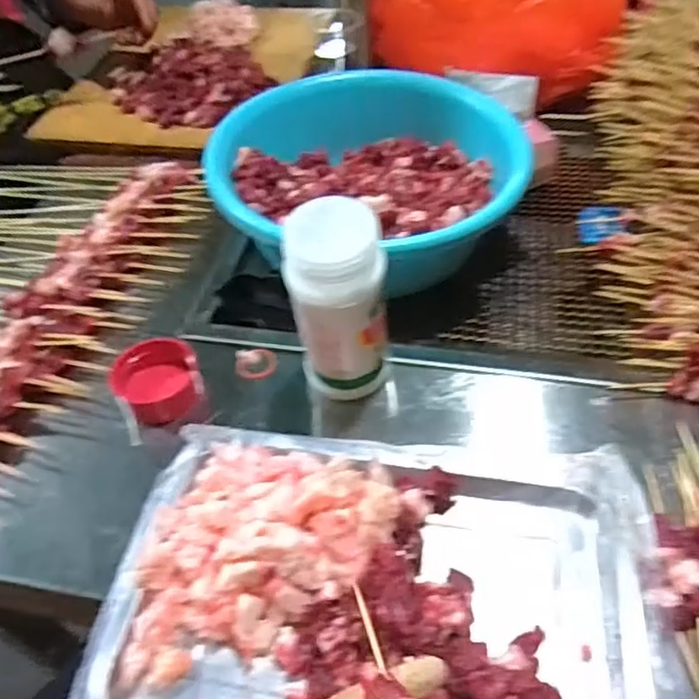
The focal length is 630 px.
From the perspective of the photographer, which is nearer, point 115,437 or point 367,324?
point 367,324

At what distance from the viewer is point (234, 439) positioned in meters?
0.458

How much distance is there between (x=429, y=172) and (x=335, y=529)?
15.79 inches

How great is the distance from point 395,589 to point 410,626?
22mm

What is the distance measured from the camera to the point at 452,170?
0.641 metres

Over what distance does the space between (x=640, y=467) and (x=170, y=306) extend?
417 mm

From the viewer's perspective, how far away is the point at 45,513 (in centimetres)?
44.4

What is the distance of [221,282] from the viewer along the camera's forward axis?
1.927 ft

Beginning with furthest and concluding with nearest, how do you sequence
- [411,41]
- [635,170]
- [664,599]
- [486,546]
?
[411,41] → [635,170] → [486,546] → [664,599]

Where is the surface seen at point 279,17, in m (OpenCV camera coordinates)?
(-0.103, -0.488, 0.924)

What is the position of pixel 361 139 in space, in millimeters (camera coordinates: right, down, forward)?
(13, -231, 692)

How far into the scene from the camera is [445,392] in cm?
50.1

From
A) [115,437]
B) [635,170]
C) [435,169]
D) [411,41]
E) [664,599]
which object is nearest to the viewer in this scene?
[664,599]

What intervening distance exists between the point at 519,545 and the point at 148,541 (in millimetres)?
242

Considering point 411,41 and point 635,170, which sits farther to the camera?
point 411,41

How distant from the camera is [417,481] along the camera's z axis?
44.5cm

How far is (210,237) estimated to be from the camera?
659 millimetres

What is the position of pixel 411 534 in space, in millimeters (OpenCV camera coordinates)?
(40, 119, 404)

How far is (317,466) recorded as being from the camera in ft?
1.392

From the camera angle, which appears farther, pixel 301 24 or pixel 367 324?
pixel 301 24

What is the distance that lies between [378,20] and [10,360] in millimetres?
579

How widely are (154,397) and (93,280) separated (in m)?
0.157

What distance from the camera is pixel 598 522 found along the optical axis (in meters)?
0.408
